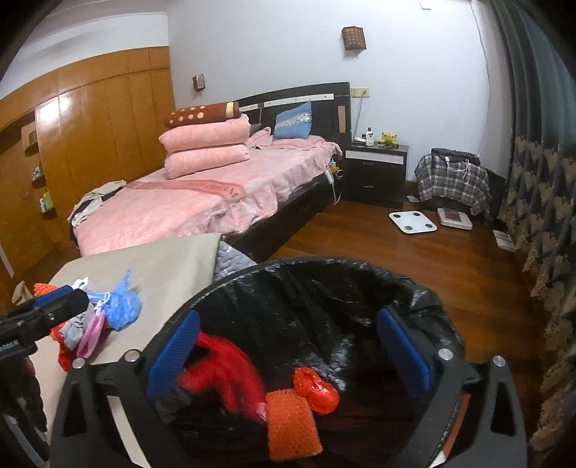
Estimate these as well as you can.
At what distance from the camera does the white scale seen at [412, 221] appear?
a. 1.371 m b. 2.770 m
a
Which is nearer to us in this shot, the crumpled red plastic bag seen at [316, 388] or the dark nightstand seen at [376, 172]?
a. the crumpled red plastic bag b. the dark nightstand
a
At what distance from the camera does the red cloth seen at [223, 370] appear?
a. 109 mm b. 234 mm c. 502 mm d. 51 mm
b
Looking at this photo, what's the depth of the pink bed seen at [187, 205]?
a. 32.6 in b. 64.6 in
a
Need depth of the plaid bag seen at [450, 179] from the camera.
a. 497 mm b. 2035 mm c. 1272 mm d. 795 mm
c
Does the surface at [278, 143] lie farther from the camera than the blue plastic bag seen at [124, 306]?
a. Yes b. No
a
